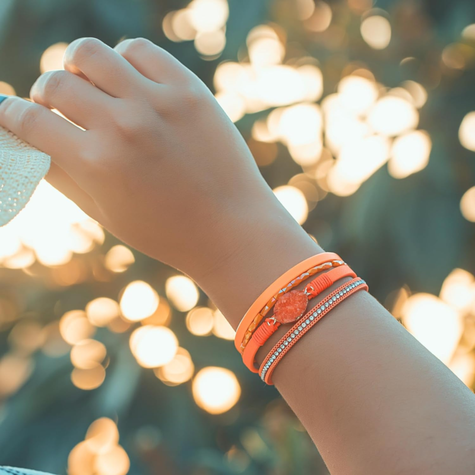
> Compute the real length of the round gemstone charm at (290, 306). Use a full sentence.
Judging from the image, the round gemstone charm at (290, 306) is about 1.8 cm long.
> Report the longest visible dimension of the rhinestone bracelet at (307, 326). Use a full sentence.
The longest side of the rhinestone bracelet at (307, 326) is approximately 6.2 cm.
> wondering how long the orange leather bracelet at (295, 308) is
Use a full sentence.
The longest side of the orange leather bracelet at (295, 308) is approximately 6.5 cm.
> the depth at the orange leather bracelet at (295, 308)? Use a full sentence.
From where the picture was taken, the orange leather bracelet at (295, 308) is about 35.3 cm away.
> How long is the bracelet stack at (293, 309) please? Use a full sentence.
Along its longest axis, the bracelet stack at (293, 309) measures 6.4 cm.
